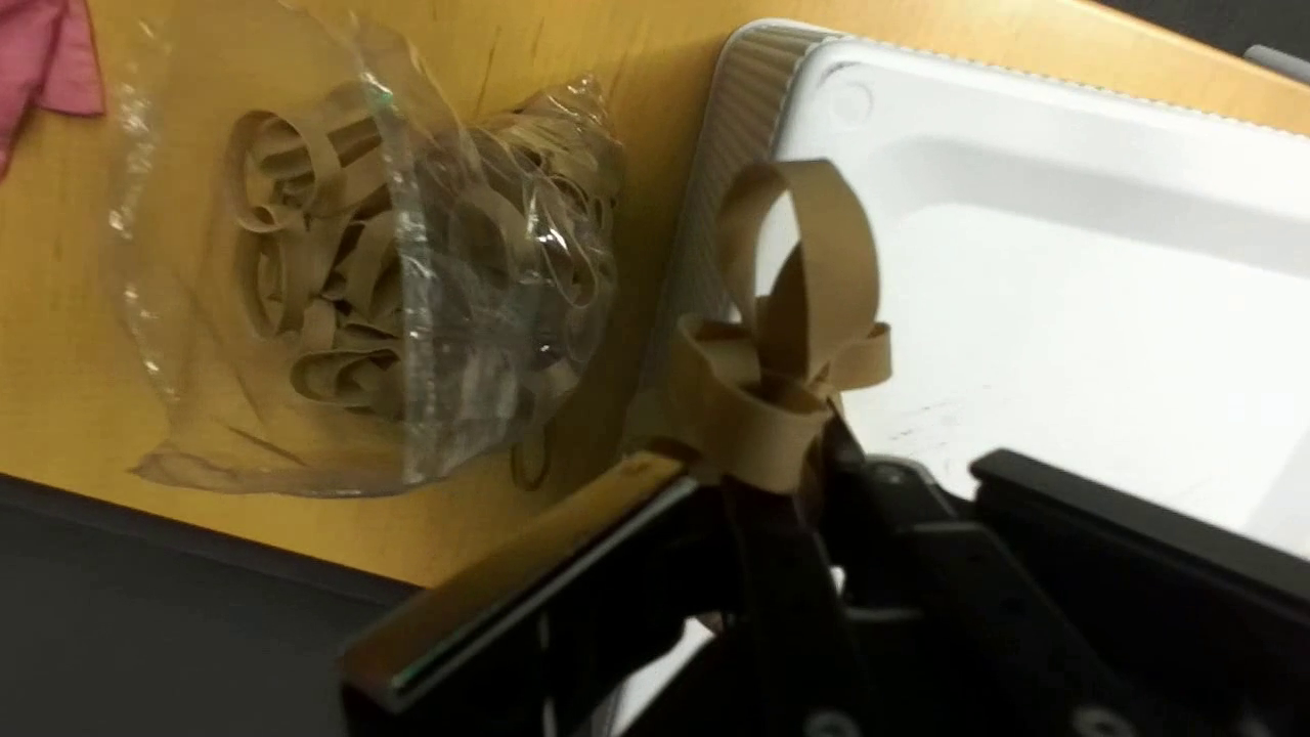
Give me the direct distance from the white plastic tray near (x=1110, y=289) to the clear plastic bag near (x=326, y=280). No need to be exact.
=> about 30 cm
